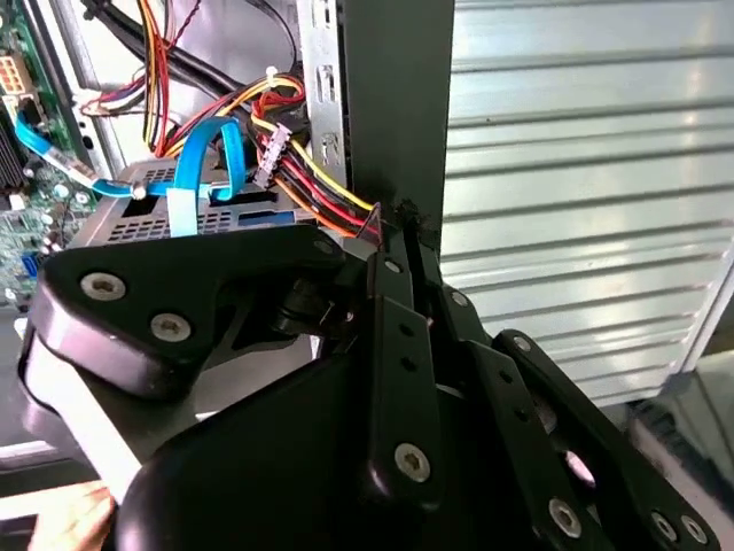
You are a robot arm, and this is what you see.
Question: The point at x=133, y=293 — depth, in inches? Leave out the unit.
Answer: 2.8

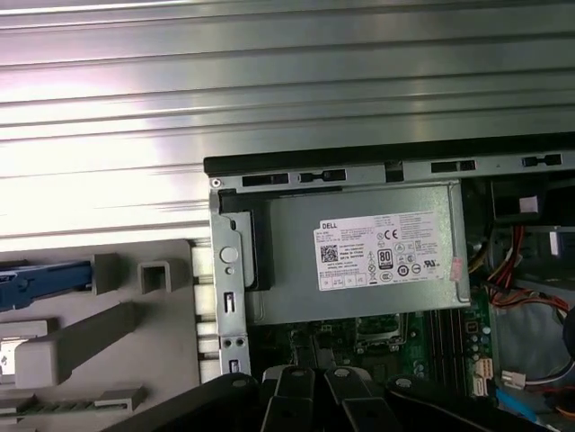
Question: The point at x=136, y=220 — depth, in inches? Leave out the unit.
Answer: 14.6

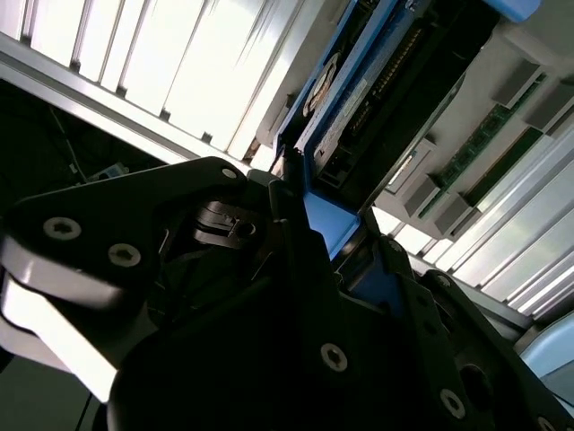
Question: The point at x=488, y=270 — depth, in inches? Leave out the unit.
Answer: 14.3

